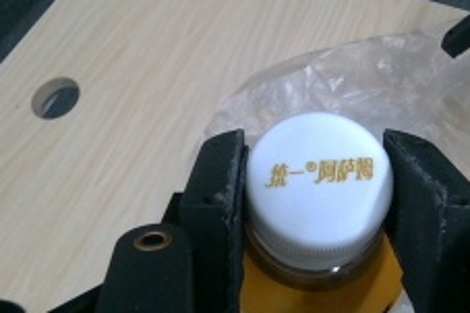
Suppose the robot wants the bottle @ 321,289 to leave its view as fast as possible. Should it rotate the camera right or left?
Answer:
Left
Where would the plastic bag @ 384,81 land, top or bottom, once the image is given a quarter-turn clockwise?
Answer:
Bottom
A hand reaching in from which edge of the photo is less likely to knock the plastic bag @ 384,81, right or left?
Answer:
Left
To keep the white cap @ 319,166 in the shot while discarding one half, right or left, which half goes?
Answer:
Left
